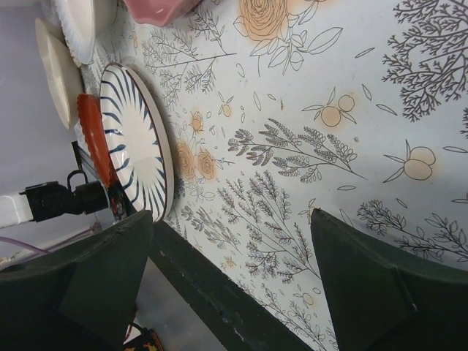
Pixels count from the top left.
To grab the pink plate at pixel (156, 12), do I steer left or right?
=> left
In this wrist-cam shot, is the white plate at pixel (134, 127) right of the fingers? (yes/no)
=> No.
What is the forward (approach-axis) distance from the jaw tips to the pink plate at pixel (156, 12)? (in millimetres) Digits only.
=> 162
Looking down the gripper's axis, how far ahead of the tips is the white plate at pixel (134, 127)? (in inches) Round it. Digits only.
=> 8
